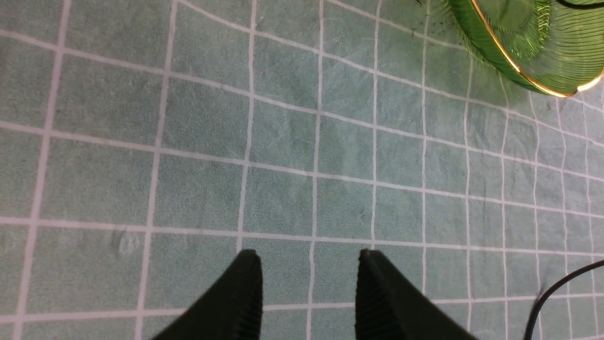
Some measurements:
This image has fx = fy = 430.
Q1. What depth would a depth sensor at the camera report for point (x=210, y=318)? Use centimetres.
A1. 8.0 centimetres

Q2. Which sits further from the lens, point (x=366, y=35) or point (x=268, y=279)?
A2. Point (x=366, y=35)

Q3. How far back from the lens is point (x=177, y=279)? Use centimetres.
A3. 21.4 centimetres

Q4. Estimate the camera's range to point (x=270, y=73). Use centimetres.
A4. 25.4 centimetres

